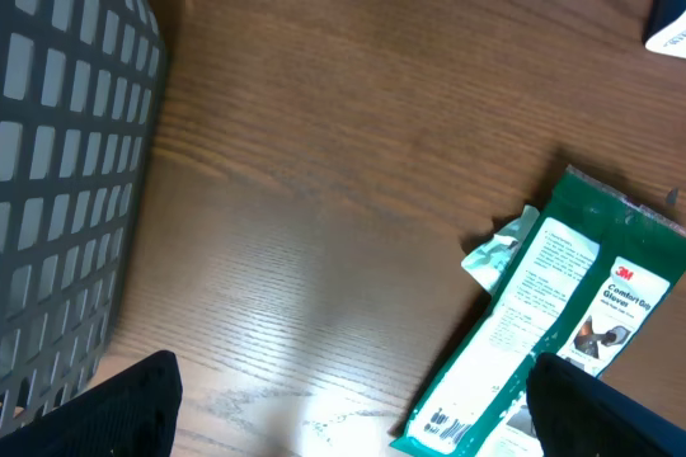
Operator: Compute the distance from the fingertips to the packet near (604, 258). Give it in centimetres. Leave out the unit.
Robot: 32.2
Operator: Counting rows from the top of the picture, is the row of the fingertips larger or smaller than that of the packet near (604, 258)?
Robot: larger
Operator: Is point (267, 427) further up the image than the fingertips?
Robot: no
